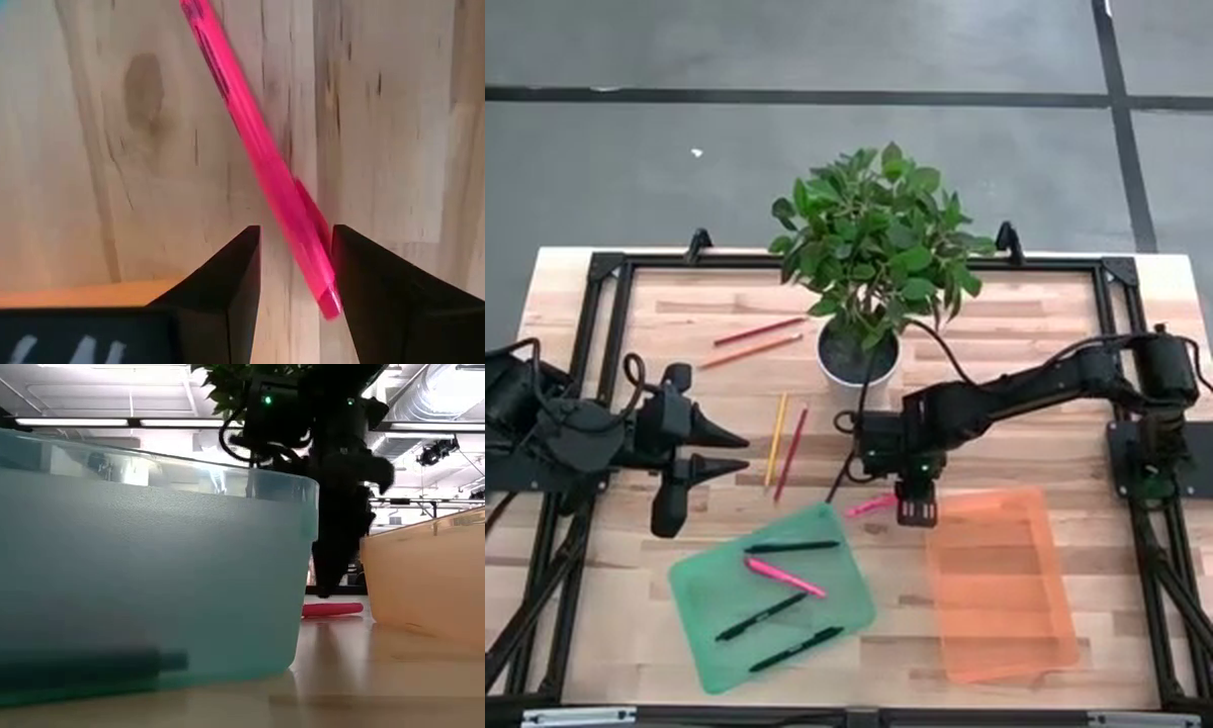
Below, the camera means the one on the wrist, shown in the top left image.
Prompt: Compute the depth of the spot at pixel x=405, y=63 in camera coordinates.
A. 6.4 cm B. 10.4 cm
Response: B

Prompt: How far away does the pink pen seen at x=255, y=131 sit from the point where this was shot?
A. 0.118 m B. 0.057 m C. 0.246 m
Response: A

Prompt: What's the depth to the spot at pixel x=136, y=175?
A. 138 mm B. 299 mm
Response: A

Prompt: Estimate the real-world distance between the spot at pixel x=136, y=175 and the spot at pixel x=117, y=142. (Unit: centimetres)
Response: 1.5 cm

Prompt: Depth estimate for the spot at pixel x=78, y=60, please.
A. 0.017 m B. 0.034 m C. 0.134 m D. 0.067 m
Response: C

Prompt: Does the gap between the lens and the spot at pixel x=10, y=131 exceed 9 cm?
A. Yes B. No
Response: A

